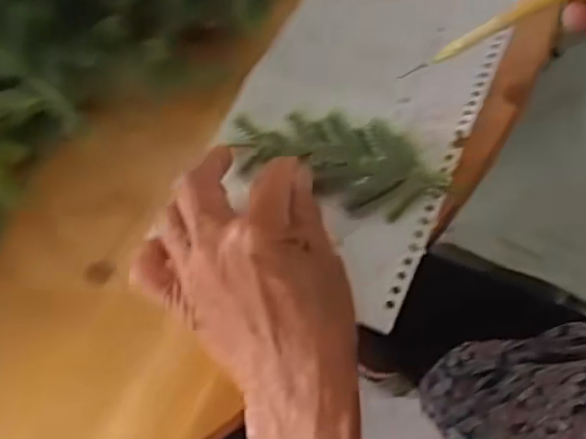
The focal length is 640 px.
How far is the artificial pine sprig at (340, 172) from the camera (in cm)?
35.0
